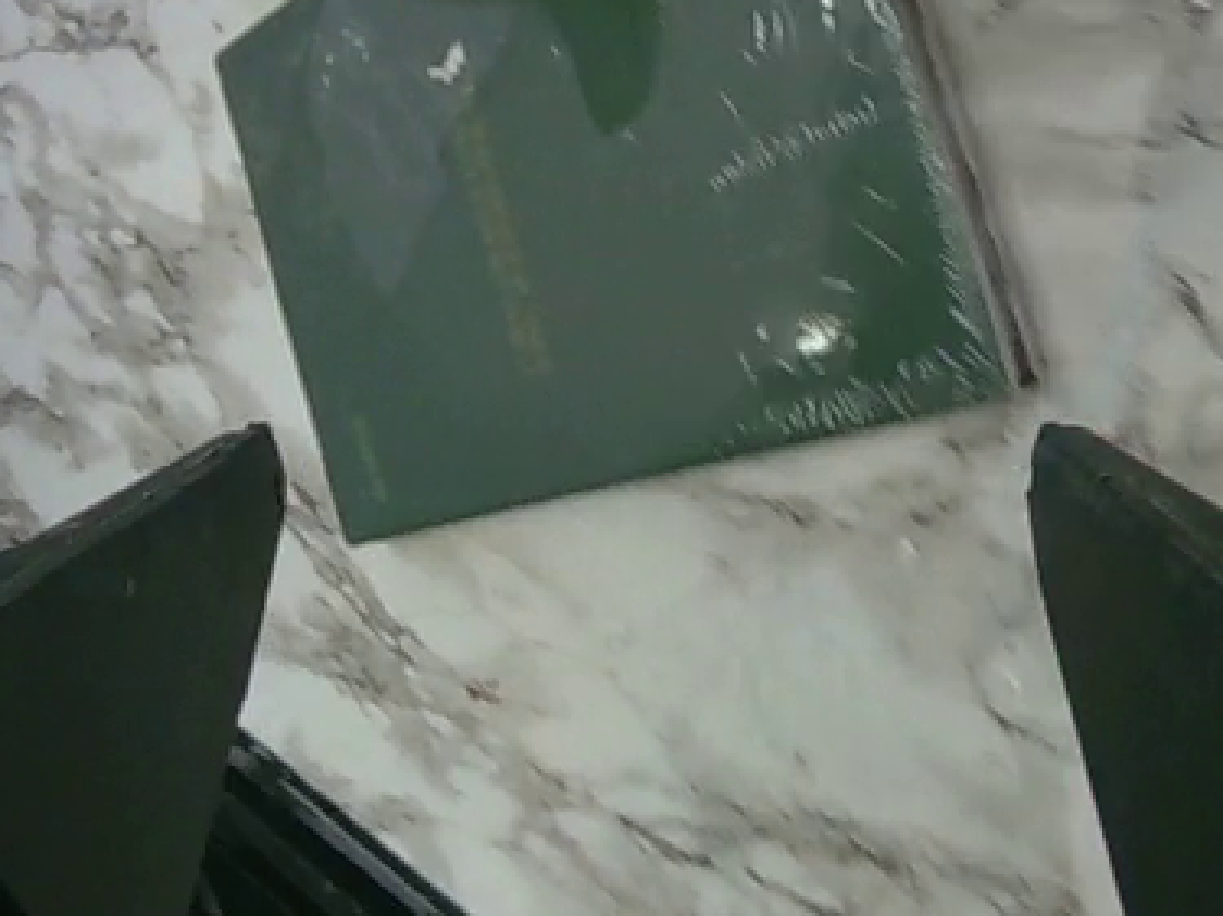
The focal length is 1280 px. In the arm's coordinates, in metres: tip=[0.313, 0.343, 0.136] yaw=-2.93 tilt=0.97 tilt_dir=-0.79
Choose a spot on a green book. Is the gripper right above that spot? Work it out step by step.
Green book: pixel (621, 210)
Spot straight below the gripper: (1065, 343)
Offset right in the picture ≈ -0.096 m
Offset up in the picture ≈ 0.025 m
Picture right, in the arm's axes = (cos(yaw), sin(yaw)) = (cos(-2.93), sin(-2.93)) = (-0.978, -0.210)
Picture up, in the arm's axes = (-sin(yaw), cos(yaw)) = (0.210, -0.978)
Move = offset right * picture right + offset up * picture up = -0.096 * (-0.978, -0.210) + 0.025 * (0.210, -0.978) = (0.099, -0.004) m
New position = tip + move = (0.313, 0.343) + (0.099, -0.004) = (0.412, 0.339) m
Distance to move = sqrt(0.099^2 + (-0.004)^2) = 0.099 m
Lined up (within 0.02 m)? 0.099 >= 0.02, so no
